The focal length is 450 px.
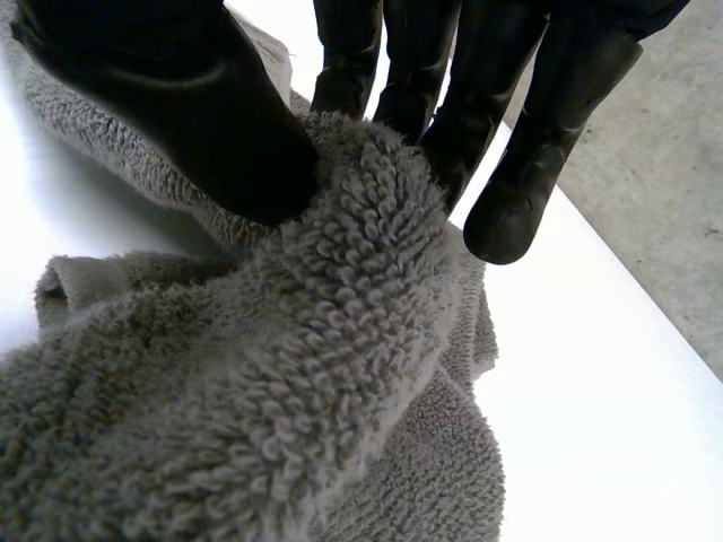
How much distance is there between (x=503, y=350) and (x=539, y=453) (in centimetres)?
6.8

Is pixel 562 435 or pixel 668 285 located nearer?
pixel 562 435

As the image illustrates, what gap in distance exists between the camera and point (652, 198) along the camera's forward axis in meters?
0.59

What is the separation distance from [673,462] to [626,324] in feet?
0.53

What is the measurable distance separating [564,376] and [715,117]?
431 millimetres

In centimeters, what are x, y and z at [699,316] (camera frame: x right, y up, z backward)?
(46.3, -6.7, -59.6)

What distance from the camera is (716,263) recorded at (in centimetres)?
57.0

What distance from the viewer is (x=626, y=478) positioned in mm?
316

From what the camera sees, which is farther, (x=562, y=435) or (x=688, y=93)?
(x=688, y=93)

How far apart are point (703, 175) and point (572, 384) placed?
0.40 metres

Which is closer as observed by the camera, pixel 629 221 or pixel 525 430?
pixel 525 430

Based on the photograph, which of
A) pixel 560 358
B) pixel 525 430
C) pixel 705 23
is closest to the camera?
pixel 525 430

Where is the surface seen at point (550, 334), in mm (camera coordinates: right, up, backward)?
(159, -55, -364)

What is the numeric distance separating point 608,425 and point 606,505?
73 mm

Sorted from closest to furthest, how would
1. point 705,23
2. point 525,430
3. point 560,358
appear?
point 525,430 → point 560,358 → point 705,23

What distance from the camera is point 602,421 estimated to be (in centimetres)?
33.8

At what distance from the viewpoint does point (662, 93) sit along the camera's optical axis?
558 mm

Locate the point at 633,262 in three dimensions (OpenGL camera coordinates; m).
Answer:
(0.391, 0.007, -0.627)

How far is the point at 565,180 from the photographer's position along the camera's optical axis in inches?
25.67

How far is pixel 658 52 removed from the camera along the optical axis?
55.1 centimetres

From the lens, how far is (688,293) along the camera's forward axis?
59.6cm

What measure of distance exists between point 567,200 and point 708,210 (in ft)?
0.54

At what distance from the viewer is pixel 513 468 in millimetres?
251
